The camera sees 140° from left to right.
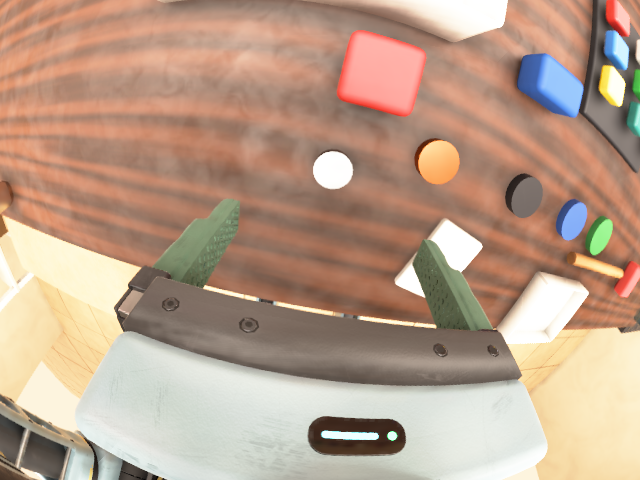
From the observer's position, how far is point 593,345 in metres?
1.52

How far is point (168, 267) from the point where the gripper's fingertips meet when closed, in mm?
94

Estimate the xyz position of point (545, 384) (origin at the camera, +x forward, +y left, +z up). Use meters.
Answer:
(2.005, -2.774, -1.778)

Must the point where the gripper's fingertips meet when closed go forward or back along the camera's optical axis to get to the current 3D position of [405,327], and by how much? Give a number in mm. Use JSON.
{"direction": "back", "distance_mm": 85}

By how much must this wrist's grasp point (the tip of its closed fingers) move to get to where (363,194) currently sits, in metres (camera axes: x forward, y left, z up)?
(0.108, -0.037, 0.043)

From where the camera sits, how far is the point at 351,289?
32.5 centimetres

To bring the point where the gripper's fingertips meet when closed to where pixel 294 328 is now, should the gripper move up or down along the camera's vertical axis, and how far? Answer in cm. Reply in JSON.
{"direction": "down", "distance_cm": 2.5}

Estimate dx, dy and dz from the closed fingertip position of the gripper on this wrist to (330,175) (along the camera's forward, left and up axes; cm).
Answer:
(8.5, -0.3, 5.6)

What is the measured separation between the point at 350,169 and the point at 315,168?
0.106ft

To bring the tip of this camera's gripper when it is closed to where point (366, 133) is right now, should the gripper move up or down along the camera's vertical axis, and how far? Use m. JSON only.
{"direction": "up", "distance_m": 0.096}

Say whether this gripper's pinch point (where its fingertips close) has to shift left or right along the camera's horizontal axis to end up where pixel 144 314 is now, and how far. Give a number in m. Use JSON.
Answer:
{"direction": "left", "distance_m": 0.049}

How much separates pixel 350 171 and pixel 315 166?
1.28 inches

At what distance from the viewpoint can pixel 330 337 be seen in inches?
2.35

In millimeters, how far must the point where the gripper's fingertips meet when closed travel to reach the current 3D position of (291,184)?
123

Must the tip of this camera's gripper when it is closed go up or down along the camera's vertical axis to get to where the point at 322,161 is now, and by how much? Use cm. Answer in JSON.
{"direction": "up", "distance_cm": 6.8}

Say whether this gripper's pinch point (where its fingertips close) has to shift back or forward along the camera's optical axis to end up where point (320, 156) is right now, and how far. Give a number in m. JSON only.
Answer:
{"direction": "forward", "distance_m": 0.076}

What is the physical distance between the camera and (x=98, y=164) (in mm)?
244

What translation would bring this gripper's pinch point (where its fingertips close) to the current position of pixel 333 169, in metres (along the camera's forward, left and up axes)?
(0.082, -0.006, 0.061)

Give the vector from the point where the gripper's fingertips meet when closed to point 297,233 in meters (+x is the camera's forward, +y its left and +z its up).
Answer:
(0.134, 0.032, 0.004)

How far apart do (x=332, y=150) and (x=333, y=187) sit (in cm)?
3.5
